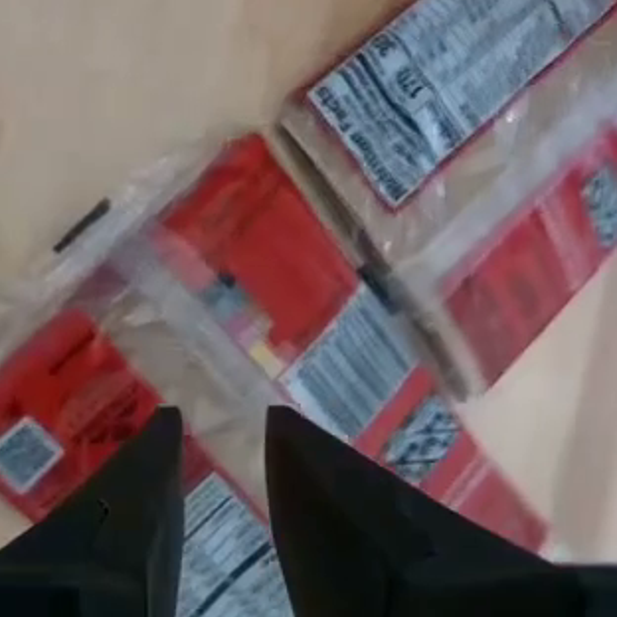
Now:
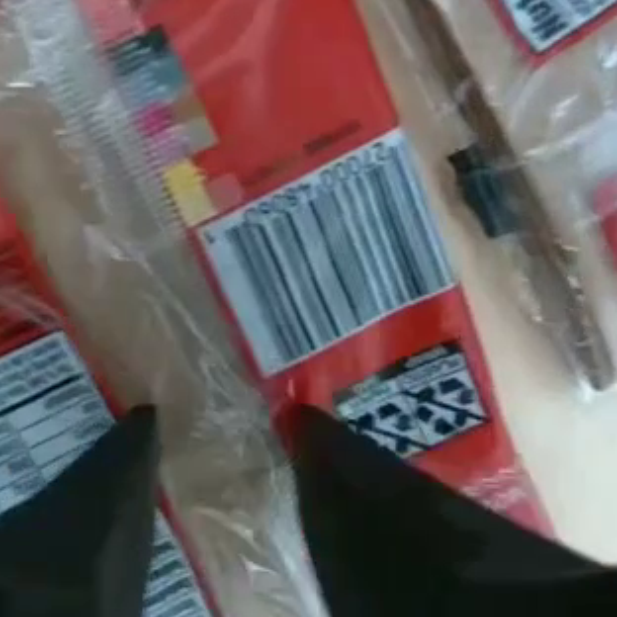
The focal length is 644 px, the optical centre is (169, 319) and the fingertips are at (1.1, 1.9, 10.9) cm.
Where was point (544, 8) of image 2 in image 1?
[392, 181]
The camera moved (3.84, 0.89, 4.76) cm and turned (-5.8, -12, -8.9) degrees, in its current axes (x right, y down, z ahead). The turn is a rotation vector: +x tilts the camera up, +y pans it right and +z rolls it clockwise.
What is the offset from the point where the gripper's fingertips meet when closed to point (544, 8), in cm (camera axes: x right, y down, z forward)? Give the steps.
Match in image 1: (392, 181)
Lens distortion: small
With the camera's turn undone = (392, 181) rotated by (5.8, 12, 8.9) degrees = (594, 145)
Parallax in y = 145 − 8 = 137 px
Pixels from centre = 145 − 319 = -174 px
Depth = (focal length × move down − pixels from centre × move ahead) ÷ parallax = (644 × 0.89 − (-174) × 4.76) ÷ 137 = (573.16 − (-828.24)) ÷ 137 = 1401.4 ÷ 137 = 10.2 cm
Right of the camera = (x − centre x) × depth ÷ focal length = (544 − 169) × 10.2 ÷ 644 = 5.9 cm
Down from the camera = (y − centre y) × depth ÷ focal length = (8 − 319) × 10.2 ÷ 644 = -4.9 cm
Offset = (right, down, depth) − fingertips = (5.9, -4.9, 10.2) − (1.1, 1.9, 10.9) = (4.8, -6.8, -0.7) cm
If I closed now, would that point be between the fingertips? no
